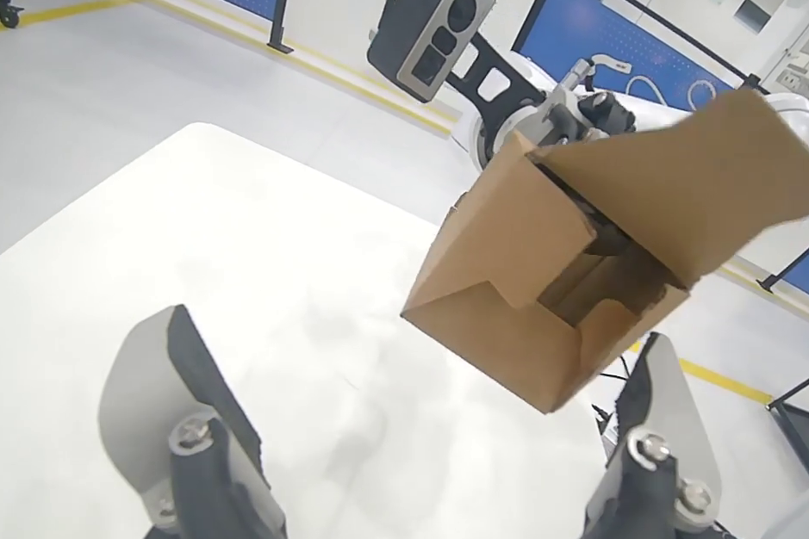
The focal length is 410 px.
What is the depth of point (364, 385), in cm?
37.6
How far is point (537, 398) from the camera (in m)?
0.183
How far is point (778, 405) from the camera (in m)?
2.029
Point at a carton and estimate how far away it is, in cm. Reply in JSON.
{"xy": [510, 321], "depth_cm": 16.6}
